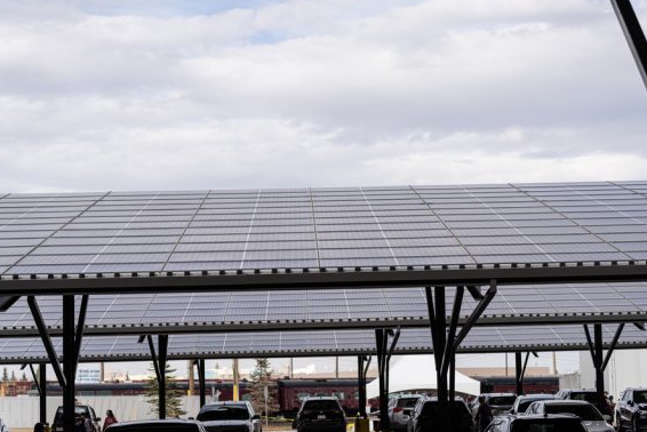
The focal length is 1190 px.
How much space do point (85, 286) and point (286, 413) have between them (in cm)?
6003

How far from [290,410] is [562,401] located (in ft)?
174

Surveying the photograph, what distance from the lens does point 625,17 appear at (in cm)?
981

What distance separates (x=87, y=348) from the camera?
1735 inches

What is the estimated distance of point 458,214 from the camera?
80.9ft

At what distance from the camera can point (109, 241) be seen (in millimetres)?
21860

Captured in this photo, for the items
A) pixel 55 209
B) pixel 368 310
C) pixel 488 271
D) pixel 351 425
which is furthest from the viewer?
pixel 351 425

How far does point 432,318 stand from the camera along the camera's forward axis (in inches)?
936

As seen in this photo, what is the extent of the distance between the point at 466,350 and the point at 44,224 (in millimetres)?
23537

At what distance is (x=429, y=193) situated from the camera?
28.2 m

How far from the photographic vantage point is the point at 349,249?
20546 mm

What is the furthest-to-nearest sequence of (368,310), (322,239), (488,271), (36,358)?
(36,358) > (368,310) > (322,239) > (488,271)

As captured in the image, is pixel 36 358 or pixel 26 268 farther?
pixel 36 358

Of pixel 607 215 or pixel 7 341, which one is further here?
pixel 7 341

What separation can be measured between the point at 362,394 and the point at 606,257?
2961 centimetres

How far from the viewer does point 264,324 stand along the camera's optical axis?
31.5 metres

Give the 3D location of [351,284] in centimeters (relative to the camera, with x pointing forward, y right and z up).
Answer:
(1977, 47, -113)

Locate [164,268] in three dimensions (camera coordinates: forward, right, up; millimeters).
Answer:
(19069, -2561, -835)

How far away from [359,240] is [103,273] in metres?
5.10

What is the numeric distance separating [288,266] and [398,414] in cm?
2766

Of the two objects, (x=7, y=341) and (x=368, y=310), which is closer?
(x=368, y=310)

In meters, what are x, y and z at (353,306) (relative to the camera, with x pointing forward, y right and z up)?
(34.53, 0.88, -2.65)

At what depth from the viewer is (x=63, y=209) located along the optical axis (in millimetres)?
26373
